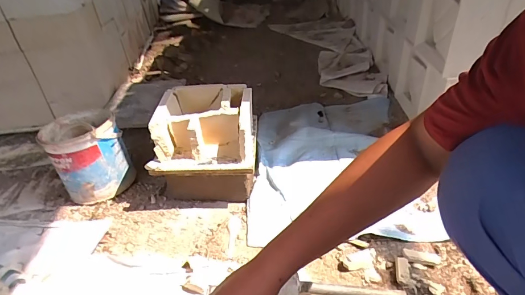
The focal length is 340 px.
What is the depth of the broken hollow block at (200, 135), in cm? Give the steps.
Edges: (148, 128), (253, 128)
Real span ≈ 25.7 cm
Span in the image = 253 − 148 = 105 px
Distance from the camera = focal length × real span ÷ span in the image = 340 × 25.7 ÷ 105 = 83.2 cm
